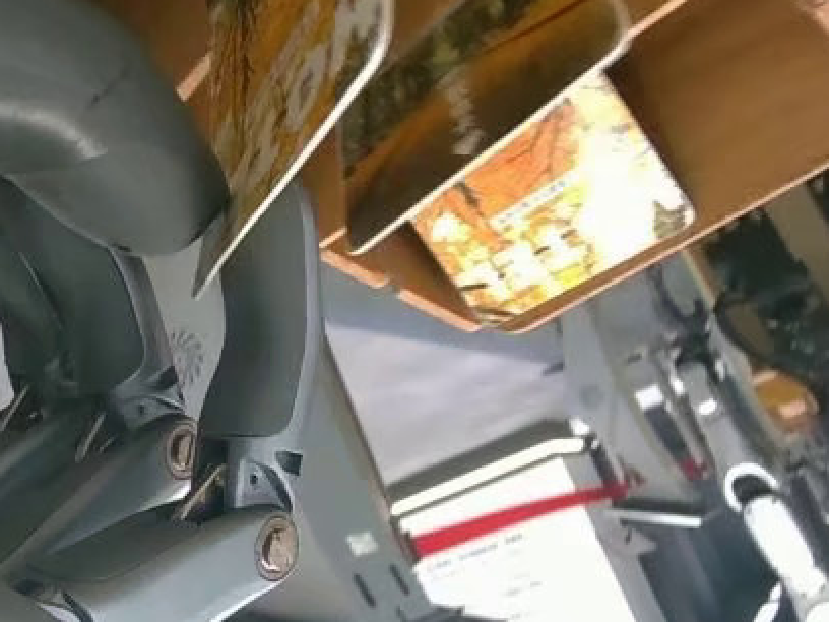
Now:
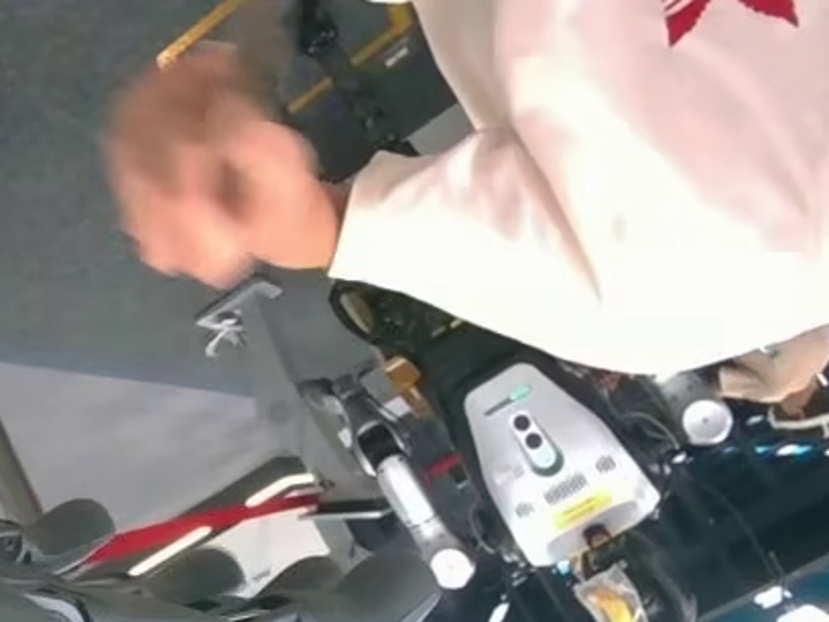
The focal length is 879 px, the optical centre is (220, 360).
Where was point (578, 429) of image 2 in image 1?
out of view
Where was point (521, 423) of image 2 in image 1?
out of view
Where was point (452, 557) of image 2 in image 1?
out of view
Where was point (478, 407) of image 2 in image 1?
out of view
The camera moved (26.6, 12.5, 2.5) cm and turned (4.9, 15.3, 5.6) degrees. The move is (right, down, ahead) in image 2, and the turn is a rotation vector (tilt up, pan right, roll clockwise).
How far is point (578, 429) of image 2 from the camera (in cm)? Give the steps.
Same point in image 1: out of view, so can't triangulate
Estimated depth ≈ 172.8 cm
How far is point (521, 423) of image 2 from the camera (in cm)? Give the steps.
Same point in image 1: out of view, so can't triangulate
Estimated depth ≈ 176.3 cm
